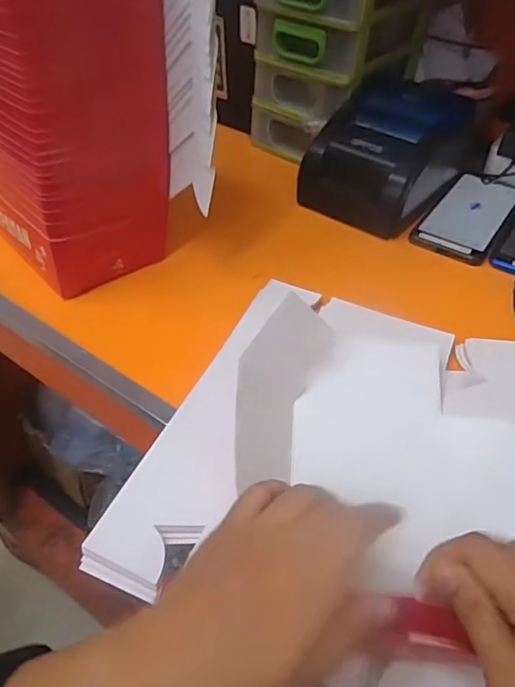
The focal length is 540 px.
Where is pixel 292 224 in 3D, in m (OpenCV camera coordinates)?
(0.038, -0.130, 0.599)

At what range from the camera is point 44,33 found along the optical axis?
0.358m

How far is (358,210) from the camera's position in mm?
590

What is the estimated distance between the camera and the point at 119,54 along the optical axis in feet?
1.335

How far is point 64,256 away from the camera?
1.506 feet

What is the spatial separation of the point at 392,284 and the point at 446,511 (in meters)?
0.225

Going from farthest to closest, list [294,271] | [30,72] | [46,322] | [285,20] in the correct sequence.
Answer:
[285,20], [294,271], [46,322], [30,72]

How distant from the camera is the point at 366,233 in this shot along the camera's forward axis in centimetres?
59.1

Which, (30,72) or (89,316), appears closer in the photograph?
(30,72)

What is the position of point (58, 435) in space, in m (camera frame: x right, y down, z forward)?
(-0.360, 0.167, 0.966)

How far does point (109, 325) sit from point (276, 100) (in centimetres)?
38.3

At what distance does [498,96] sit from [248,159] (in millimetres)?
341

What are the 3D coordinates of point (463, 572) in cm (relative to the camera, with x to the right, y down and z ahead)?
(8.8, 9.8, 22.9)

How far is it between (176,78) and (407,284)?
0.278 m

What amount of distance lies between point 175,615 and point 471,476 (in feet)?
0.852

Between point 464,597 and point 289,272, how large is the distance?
1.187 feet

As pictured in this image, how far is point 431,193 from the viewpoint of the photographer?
618 millimetres

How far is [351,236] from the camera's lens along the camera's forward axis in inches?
23.11

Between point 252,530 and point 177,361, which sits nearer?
point 252,530

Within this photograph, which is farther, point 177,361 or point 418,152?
point 418,152

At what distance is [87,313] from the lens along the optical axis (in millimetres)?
483

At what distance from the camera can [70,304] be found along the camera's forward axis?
48.3 centimetres

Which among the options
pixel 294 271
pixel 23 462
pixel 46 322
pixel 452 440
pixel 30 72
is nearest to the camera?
pixel 30 72
